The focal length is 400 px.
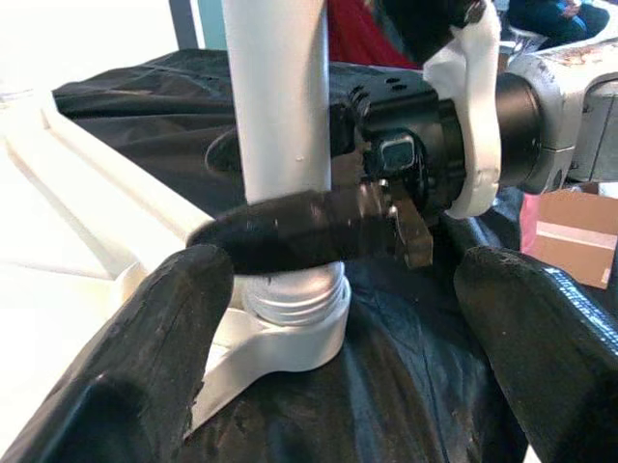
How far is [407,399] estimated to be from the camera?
0.568 feet

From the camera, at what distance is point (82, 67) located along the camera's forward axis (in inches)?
24.90

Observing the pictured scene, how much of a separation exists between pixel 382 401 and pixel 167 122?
37.6cm

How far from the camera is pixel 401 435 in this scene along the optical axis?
160 mm

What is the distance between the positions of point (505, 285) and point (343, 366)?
4.77 inches

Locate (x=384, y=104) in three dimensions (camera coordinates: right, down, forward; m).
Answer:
(0.025, -0.047, 0.143)

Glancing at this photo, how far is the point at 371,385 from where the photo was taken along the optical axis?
0.586ft

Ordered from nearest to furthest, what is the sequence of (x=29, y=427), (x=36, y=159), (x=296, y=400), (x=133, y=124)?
(x=29, y=427)
(x=296, y=400)
(x=36, y=159)
(x=133, y=124)

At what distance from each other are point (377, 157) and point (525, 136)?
6.0 centimetres

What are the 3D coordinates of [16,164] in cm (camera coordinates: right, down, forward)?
(-25.3, -5.8, 32.8)

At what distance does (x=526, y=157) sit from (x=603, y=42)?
51 millimetres

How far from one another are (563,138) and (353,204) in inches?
3.46

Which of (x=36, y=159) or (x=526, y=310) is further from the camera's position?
(x=36, y=159)

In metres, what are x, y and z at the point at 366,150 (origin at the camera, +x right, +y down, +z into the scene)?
(0.020, -0.031, 0.151)

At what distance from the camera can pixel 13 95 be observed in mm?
412

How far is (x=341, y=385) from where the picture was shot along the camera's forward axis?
7.03 inches

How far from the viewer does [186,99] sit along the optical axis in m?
0.47

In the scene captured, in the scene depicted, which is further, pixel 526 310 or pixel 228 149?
pixel 228 149

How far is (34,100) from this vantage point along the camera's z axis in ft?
1.37

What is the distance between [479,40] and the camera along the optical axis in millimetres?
122

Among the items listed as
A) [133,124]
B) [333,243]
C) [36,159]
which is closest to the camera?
[333,243]

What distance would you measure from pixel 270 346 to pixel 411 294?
89 mm
